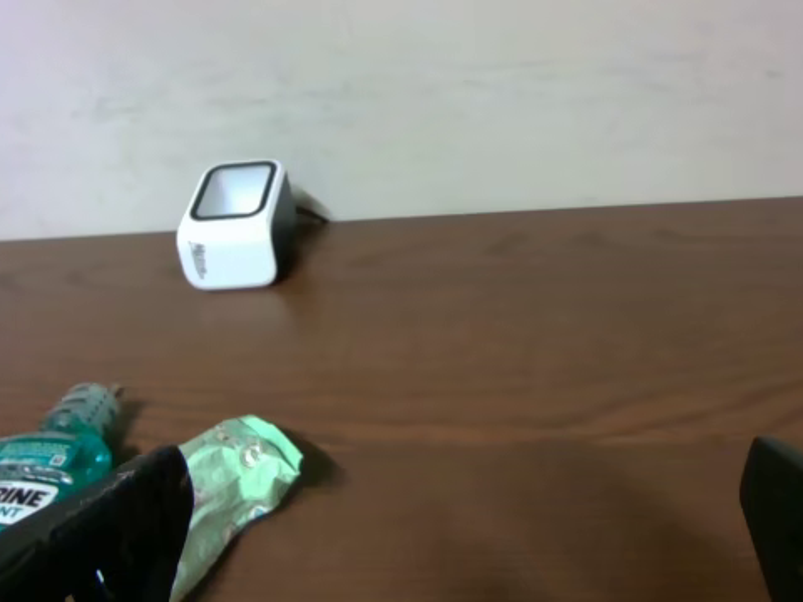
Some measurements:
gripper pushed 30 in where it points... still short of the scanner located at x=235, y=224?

No.

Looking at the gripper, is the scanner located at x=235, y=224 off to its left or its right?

Left.

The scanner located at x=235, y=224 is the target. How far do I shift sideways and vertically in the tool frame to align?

Left 7.6 in, down 2.5 in.

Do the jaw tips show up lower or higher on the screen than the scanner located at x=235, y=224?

Lower.

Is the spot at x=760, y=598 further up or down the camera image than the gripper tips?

Down.

